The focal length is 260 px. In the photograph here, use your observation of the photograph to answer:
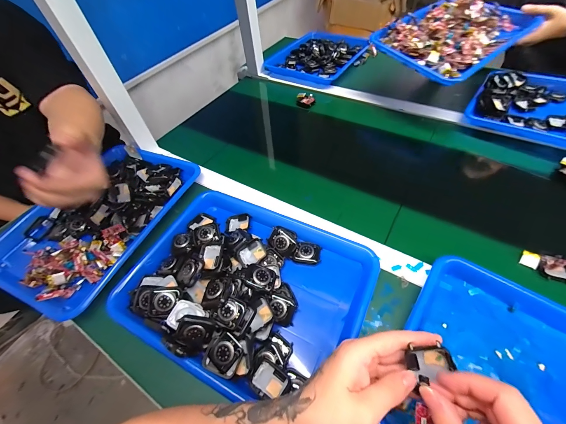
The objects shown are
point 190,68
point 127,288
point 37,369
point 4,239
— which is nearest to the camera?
point 127,288

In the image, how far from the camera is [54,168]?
30.0 centimetres

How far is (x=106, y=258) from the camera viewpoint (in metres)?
0.41

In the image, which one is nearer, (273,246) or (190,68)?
(273,246)

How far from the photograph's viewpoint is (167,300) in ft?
1.10

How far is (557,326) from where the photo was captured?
323 millimetres

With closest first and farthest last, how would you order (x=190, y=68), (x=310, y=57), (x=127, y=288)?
(x=127, y=288), (x=310, y=57), (x=190, y=68)

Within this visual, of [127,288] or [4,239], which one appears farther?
[4,239]

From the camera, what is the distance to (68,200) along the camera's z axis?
350mm

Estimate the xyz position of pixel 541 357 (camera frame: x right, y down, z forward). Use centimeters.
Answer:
(30.9, 17.4, 30.6)

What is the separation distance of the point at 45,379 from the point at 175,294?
3.702 ft

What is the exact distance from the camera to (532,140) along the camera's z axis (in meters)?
0.52

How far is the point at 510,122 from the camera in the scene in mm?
541

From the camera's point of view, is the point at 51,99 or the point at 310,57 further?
the point at 310,57

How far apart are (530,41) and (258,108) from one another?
0.71 meters

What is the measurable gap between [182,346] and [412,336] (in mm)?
257

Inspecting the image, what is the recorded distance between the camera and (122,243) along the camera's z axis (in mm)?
435

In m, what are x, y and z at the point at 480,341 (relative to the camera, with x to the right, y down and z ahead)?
(0.247, 0.161, 0.320)

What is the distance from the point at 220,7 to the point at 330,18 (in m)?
0.80

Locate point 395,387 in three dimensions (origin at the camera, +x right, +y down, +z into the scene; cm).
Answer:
(9.6, 14.9, 21.8)

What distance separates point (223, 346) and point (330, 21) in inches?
76.78

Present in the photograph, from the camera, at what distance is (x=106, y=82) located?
456mm

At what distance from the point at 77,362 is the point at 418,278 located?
48.72 inches
